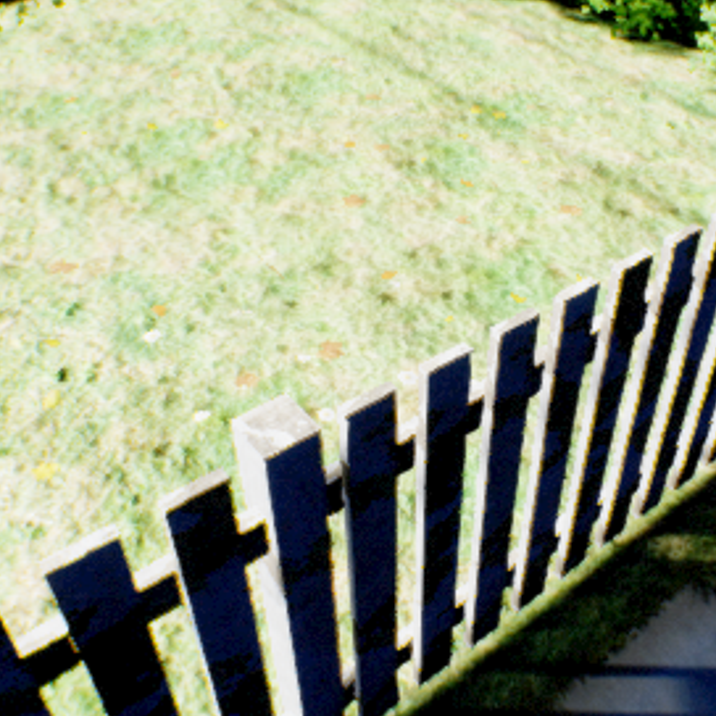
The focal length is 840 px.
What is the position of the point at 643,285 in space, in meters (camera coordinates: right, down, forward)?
(0.71, -0.18, 2.01)

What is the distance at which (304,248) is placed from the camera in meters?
4.34

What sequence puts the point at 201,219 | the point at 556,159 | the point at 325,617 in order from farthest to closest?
the point at 556,159 > the point at 201,219 > the point at 325,617

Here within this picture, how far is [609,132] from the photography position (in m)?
5.24

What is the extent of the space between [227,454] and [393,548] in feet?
4.77

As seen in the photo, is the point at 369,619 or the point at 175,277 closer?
the point at 369,619

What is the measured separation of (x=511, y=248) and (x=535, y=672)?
237cm

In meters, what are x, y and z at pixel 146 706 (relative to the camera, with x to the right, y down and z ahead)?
(-0.40, 0.67, 1.72)

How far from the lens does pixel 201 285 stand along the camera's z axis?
13.5 feet

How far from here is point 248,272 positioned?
4194mm

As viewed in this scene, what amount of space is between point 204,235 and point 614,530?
264 cm

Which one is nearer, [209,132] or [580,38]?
[209,132]

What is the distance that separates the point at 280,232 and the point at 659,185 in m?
2.21

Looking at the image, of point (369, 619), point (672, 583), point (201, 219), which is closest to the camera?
point (369, 619)

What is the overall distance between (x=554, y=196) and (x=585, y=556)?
251 cm

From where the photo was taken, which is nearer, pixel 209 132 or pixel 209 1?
pixel 209 132

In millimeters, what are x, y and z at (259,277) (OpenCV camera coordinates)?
(-457, -399, 4162)

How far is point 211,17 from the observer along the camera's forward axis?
691 cm

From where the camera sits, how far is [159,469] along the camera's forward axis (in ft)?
10.7

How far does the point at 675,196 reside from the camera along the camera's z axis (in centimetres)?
464

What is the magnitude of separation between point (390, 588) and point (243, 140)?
3.79 m

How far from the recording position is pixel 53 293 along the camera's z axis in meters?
4.12

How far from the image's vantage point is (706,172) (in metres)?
4.84
